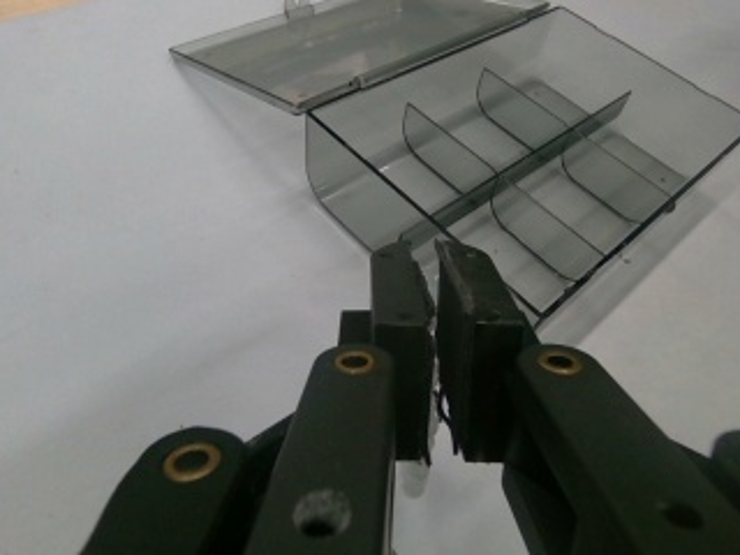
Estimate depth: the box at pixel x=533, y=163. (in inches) Maybe 9.5 in.
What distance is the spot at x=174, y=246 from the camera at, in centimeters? 21.1 cm or so.
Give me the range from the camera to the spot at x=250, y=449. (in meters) Depth: 0.064 m.
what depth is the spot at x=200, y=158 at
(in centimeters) Estimated at 24.2 cm.
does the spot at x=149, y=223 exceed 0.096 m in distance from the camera Yes
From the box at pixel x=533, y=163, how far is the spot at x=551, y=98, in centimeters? Looks like 9.1 cm.
